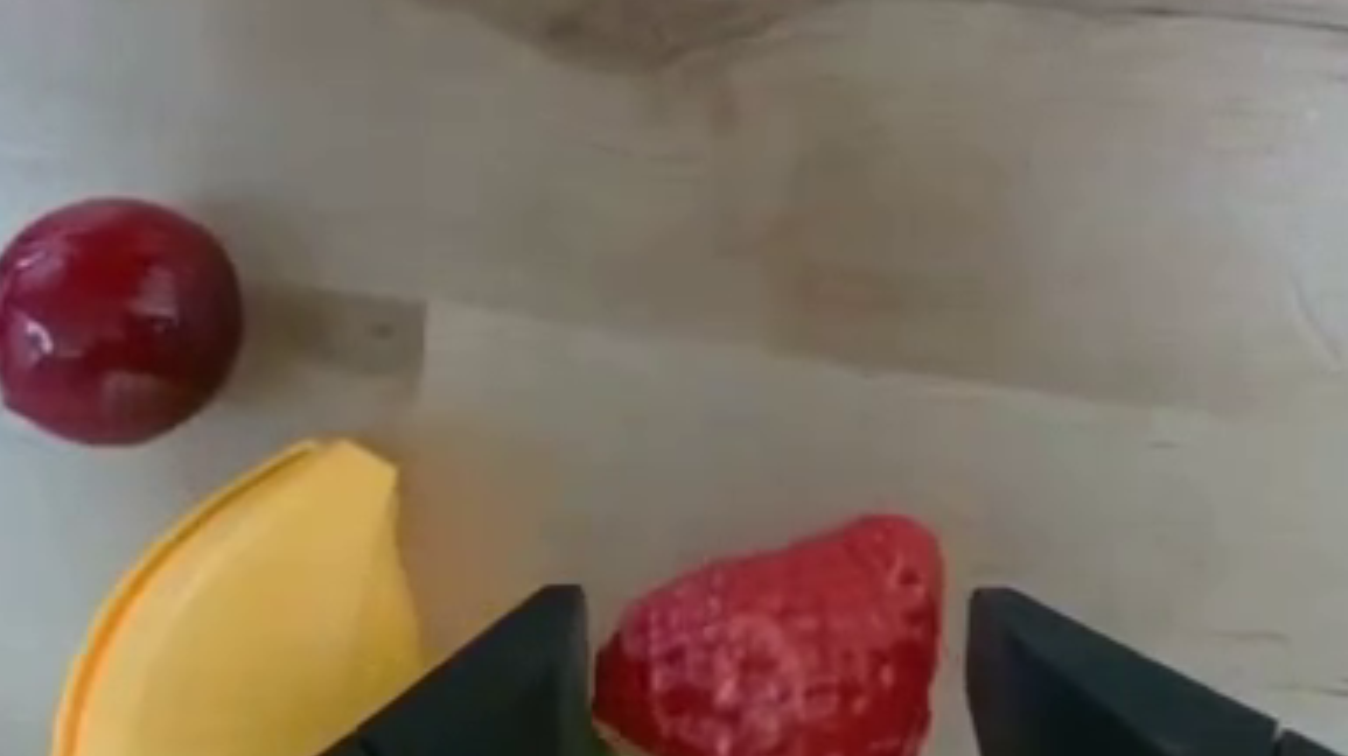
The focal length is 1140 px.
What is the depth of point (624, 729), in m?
0.11
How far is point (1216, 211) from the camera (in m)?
0.11
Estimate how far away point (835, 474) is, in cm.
12.2
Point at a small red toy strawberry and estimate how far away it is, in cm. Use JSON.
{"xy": [768, 659], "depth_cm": 10.2}
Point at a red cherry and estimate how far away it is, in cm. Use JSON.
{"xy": [110, 320], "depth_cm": 10.6}
